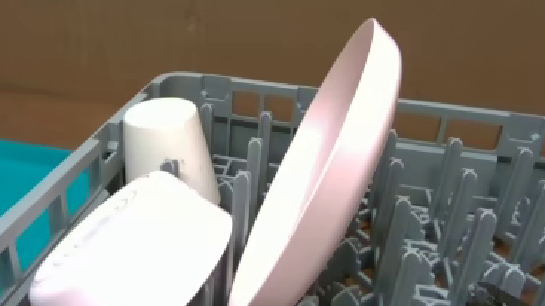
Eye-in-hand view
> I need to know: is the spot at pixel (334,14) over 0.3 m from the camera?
yep
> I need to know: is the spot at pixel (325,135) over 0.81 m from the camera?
nope
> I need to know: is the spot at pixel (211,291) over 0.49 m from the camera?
nope
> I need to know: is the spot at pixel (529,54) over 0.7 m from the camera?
nope
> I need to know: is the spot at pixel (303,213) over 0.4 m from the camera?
nope
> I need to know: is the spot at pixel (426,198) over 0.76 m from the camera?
nope
